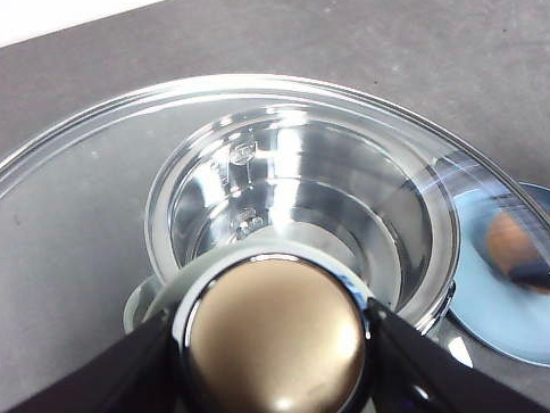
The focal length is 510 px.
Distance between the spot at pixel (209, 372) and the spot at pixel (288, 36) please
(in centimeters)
69.2 cm or so.

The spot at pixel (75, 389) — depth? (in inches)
It's about 3.4 in away.

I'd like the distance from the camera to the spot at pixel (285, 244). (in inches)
Estimated at 4.6 in.

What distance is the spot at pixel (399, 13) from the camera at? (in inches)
30.4 in from the camera.

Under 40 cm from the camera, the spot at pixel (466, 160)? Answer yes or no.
yes

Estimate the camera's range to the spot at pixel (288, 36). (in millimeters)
About 738 mm from the camera.

